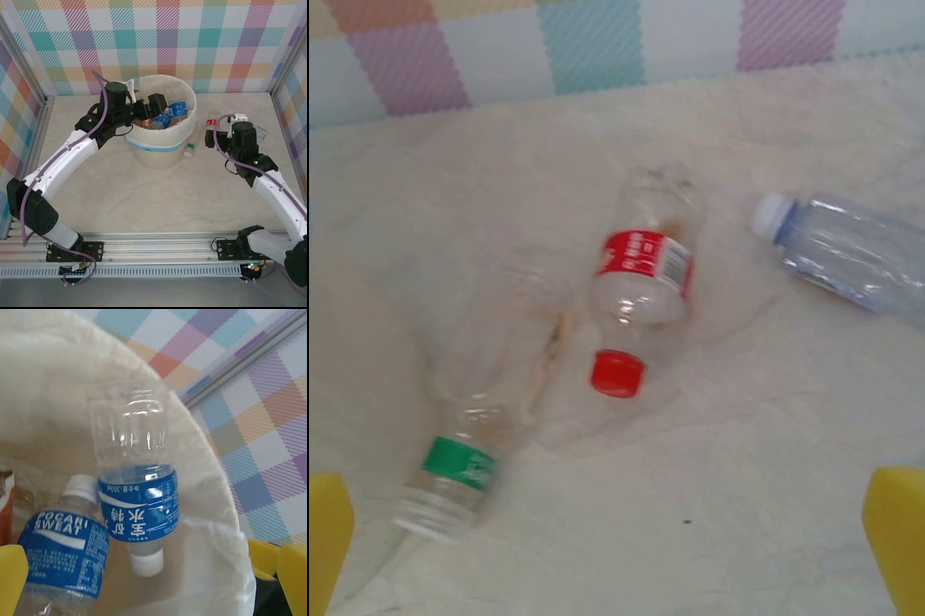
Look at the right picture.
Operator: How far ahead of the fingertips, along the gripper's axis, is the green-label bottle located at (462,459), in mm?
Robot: ~142 mm.
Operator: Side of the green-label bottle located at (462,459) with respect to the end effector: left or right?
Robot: Left.
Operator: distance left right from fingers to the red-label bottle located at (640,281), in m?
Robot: Right: 0.023 m.
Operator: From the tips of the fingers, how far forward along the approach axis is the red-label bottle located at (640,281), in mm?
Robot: ~212 mm.
